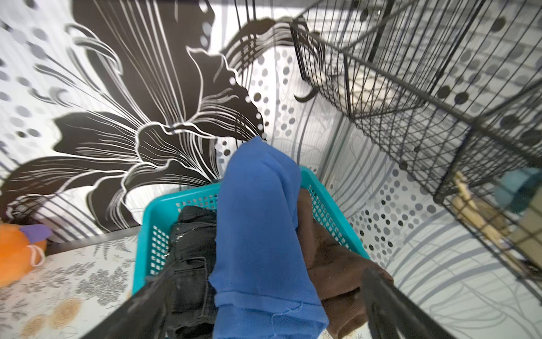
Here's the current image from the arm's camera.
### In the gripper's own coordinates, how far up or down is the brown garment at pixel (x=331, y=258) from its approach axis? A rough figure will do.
down 16 cm

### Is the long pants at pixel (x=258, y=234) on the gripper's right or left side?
left

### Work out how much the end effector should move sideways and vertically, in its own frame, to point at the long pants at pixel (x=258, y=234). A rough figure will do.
left 1 cm, down 6 cm

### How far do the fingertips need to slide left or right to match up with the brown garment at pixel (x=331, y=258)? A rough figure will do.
right 10 cm

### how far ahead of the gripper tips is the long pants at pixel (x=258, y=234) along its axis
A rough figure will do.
approx. 9 cm

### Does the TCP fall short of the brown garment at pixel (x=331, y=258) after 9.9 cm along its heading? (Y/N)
Y

